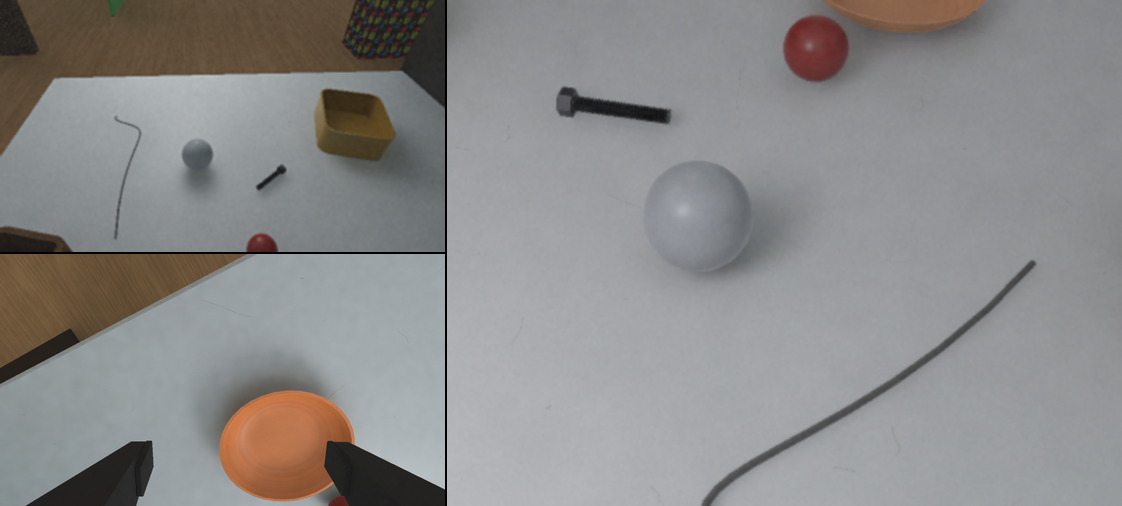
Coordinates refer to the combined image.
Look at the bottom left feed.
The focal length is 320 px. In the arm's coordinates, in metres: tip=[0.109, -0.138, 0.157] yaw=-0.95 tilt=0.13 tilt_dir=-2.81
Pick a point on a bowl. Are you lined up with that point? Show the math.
Bowl: pixel (283, 444)
Going straight down, the gripper lands at: (234, 335)
Offset right in the picture ≈ 0.055 m
Offset up in the picture ≈ -0.117 m
Picture right, in the arm's axes = (cos(yaw), sin(yaw)) = (cos(-0.95), sin(-0.95)) = (0.582, -0.813)
Picture up, in the arm's axes = (-sin(yaw), cos(yaw)) = (0.813, 0.582)
Move = offset right * picture right + offset up * picture up = 0.055 * (0.582, -0.813) + (-0.117) * (0.813, 0.582) = (-0.063, -0.113) m
Target = tip + move = (0.109, -0.138) + (-0.063, -0.113) = (0.046, -0.251) m
Length of the move = sqrt((-0.063)^2 + (-0.113)^2) = 0.129 m
Lined up (within 0.02 m)? 0.129 >= 0.02, so no
